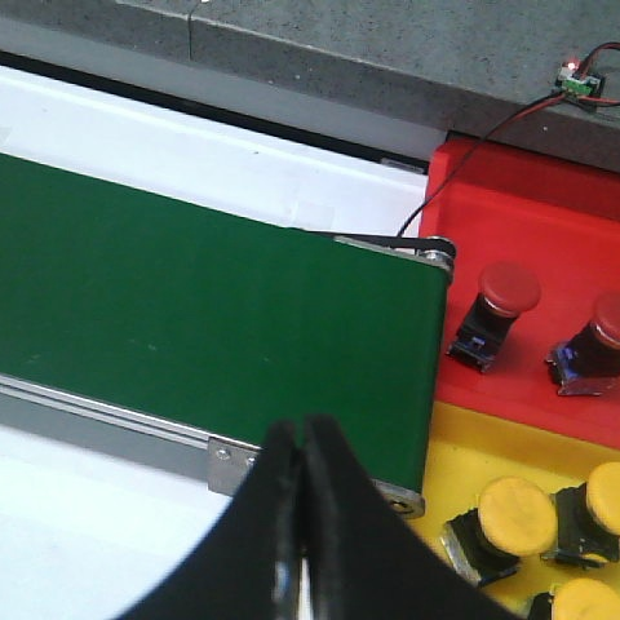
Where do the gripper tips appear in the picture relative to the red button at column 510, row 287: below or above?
below
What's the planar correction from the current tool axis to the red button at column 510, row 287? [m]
0.126 meters right; 0.061 meters down
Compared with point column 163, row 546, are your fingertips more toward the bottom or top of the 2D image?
top
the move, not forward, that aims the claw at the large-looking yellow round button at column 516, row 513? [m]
0.101 meters right; 0.134 meters down
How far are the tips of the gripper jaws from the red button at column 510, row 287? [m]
0.302 meters
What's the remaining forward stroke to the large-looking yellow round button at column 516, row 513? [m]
0.152 meters
